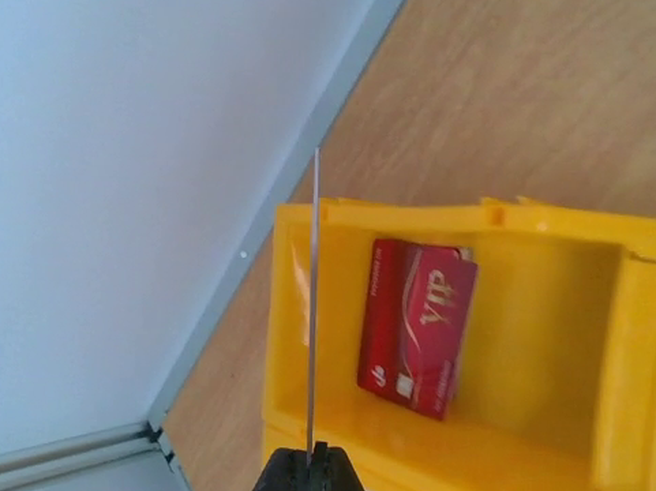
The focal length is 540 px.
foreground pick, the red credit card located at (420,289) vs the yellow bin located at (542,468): the yellow bin
